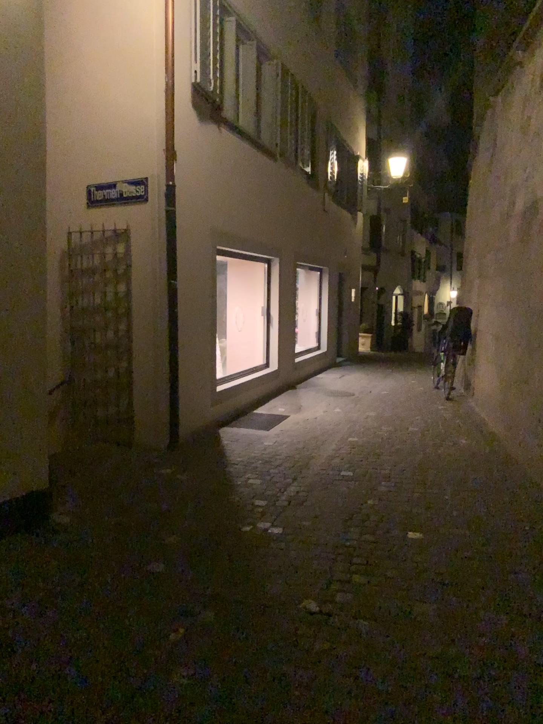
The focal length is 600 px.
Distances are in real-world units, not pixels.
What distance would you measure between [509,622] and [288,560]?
4.04 ft

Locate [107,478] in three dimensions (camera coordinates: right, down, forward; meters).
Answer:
(-1.25, 0.95, 4.63)

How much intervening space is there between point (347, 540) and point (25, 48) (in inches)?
140

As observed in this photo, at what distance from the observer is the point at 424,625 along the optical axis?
281cm

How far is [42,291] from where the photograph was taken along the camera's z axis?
397 centimetres

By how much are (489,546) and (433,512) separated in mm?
558

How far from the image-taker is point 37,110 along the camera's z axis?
145 inches

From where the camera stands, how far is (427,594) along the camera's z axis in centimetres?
309

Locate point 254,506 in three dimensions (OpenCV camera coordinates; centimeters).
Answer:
(-11, 110, 435)

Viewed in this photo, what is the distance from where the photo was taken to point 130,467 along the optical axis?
488 centimetres

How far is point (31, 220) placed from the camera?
3.71m

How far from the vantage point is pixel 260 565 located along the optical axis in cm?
345

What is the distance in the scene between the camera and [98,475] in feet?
15.3

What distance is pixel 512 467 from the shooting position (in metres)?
4.99

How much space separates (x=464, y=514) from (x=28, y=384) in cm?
299

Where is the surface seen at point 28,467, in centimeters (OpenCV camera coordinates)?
(-156, 73, 390)
